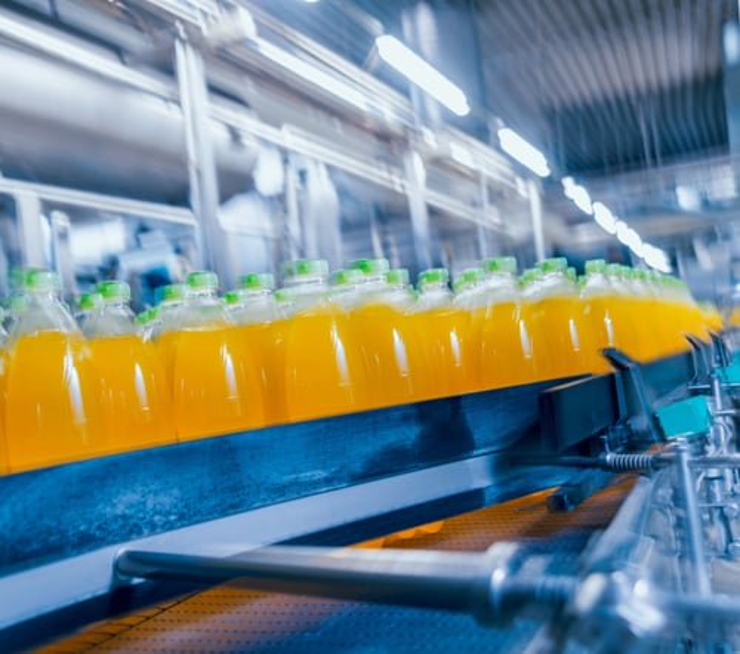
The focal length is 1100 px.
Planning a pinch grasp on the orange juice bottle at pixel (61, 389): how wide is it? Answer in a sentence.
The width of the orange juice bottle at pixel (61, 389) is 7.2 centimeters.

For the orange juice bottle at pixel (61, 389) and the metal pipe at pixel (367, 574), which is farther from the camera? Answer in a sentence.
Depth comparison of the orange juice bottle at pixel (61, 389) and the metal pipe at pixel (367, 574): the farther is the orange juice bottle.

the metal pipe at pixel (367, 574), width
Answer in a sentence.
Edge to edge, the metal pipe at pixel (367, 574) spans 3.0 centimeters.

